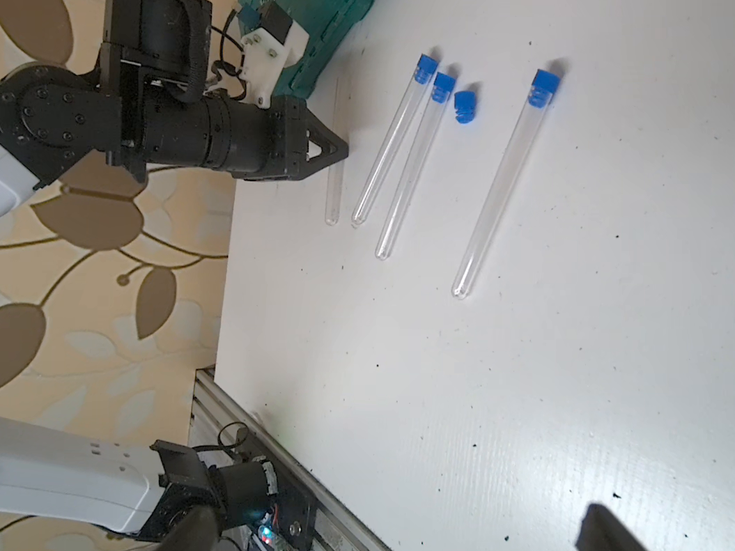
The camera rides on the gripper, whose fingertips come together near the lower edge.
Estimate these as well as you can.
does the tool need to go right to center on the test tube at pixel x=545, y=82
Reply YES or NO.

YES

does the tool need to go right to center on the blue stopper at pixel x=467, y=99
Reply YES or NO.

YES

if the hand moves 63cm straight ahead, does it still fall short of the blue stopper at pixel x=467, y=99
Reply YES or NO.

NO

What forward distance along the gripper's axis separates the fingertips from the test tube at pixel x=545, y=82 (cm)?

About 26.3cm

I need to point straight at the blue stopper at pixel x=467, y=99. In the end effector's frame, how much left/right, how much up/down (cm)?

Right by 5.8cm, up by 3.5cm

